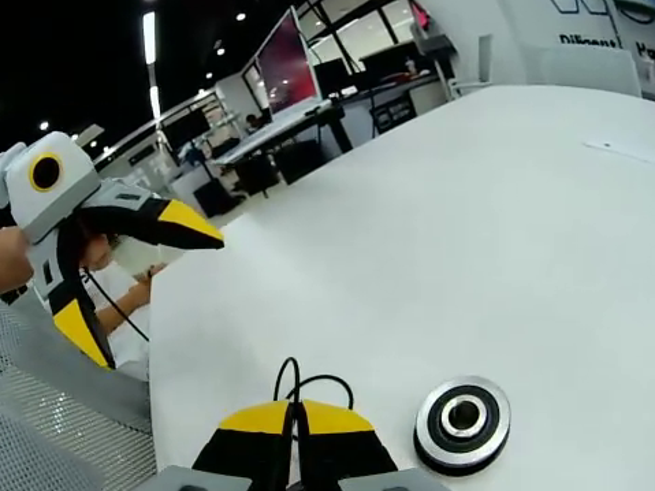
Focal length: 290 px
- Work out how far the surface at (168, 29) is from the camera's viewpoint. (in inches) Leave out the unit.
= 87.5
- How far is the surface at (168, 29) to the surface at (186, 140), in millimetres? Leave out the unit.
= 1425
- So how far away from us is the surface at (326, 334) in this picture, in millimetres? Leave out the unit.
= 193
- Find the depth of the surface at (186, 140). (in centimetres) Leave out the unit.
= 283.3
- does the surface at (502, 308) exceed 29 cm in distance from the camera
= No
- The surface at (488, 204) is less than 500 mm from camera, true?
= Yes
